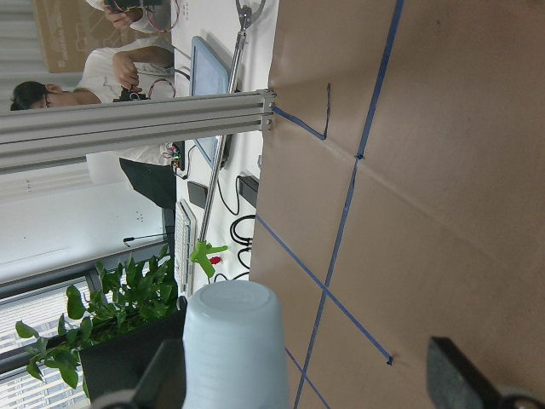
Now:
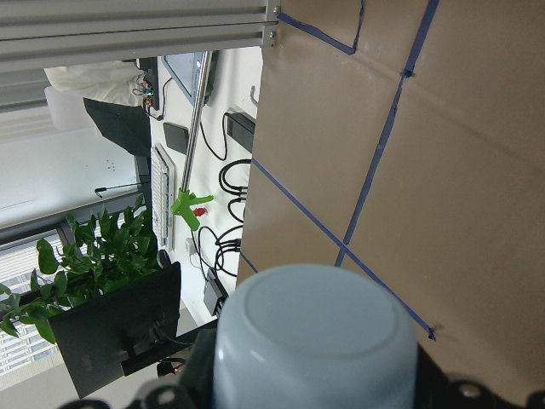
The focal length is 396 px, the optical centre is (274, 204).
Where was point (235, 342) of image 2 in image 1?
[195, 304]
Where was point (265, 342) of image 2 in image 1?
[206, 303]
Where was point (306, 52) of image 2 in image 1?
[293, 136]
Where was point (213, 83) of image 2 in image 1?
[228, 151]
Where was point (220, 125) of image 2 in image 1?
[234, 185]
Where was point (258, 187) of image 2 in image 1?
[261, 238]
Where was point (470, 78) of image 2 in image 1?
[398, 162]
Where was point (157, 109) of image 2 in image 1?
[182, 170]
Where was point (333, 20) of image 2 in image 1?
[310, 115]
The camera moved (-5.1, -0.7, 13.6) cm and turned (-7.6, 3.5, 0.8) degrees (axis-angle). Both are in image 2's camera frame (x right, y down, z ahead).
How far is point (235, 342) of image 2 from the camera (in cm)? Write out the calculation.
In image 1: (195, 304)
Lens distortion: small
Corrected for the turn = (195, 304) rotated by (7.6, -3.5, -0.8) degrees = (173, 252)
Disparity in y = 252 − 342 = -90 px
Pixels from centre = 252 − 204 = 48 px
Depth = (focal length × move down − pixels from centre × move ahead) / disparity = (396 × (-0.7) − 48 × 13.6) / (-90) = (-277.2 − 652.8) / (-90) = -930 / (-90) = 10.3 cm
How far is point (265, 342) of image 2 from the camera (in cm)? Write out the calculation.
In image 1: (206, 303)
Lens distortion: small
Corrected for the turn = (206, 303) rotated by (7.6, -3.5, -0.8) degrees = (184, 251)
Disparity in y = 251 − 342 = -91 px
Pixels from centre = 251 − 204 = 47 px
Depth = (focal length × move down − pixels from centre × move ahead) / disparity = (396 × (-0.7) − 47 × 13.6) / (-91) = (-277.2 − 639.2) / (-91) = -916.4 / (-91) = 10.1 cm
